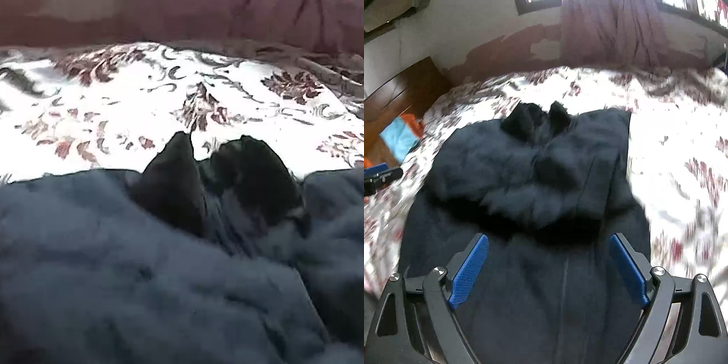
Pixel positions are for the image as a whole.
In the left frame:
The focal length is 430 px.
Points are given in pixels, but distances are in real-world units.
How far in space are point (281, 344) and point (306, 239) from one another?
17.8 cm

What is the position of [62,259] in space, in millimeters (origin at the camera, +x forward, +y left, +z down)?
(300, 87, 55)

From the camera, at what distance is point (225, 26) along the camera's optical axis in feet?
3.603

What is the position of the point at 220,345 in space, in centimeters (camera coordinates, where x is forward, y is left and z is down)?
(26.8, -2.6, 10.7)

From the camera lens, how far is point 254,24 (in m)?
1.100

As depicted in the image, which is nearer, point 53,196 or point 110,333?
point 110,333

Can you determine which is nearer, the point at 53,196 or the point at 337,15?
the point at 53,196

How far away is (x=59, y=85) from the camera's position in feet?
2.596

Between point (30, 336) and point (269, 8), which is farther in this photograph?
point (269, 8)

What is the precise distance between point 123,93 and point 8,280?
0.551 metres

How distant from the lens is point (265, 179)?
0.504m

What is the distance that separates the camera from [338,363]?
27.5 centimetres

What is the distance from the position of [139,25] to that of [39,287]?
95.6cm

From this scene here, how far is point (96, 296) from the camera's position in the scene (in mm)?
281

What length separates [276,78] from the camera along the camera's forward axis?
92.6 cm

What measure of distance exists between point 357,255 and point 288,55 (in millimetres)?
767

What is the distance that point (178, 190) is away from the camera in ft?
1.479
